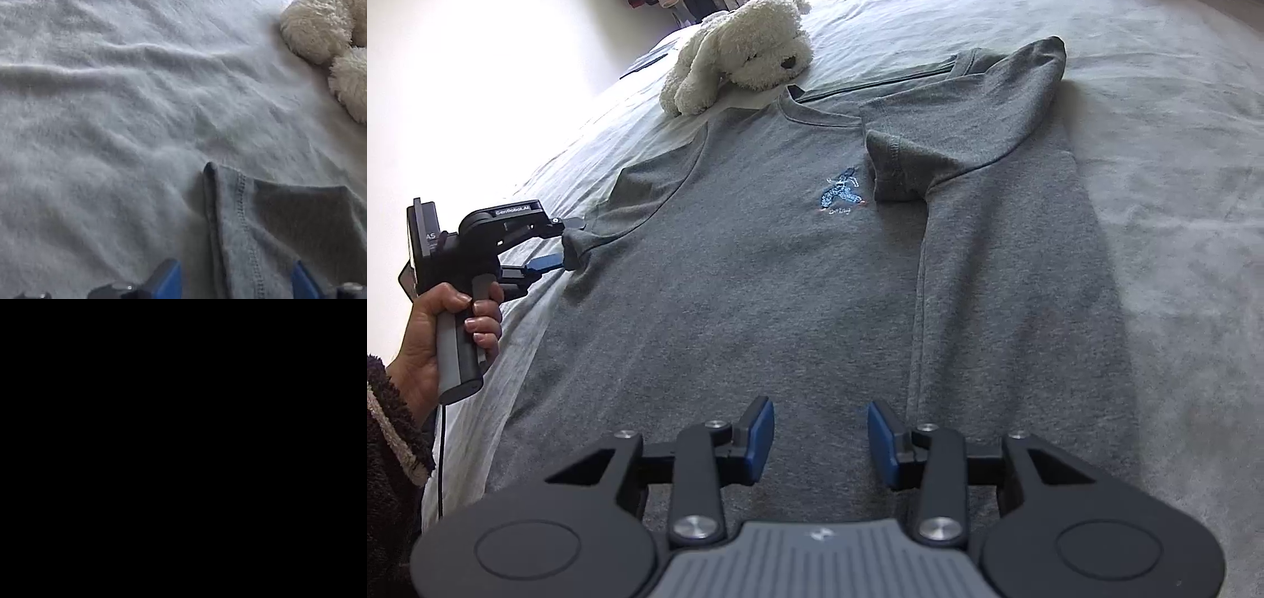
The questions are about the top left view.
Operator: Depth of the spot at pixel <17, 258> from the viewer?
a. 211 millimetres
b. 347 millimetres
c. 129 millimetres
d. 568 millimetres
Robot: c. 129 millimetres
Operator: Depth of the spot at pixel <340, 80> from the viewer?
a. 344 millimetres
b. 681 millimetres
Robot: a. 344 millimetres
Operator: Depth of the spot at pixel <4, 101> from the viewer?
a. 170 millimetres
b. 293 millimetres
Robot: a. 170 millimetres
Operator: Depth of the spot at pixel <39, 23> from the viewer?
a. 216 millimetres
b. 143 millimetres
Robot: a. 216 millimetres
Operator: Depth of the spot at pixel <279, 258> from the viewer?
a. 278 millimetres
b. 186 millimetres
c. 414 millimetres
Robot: b. 186 millimetres
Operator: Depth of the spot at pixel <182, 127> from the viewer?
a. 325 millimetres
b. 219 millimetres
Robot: b. 219 millimetres
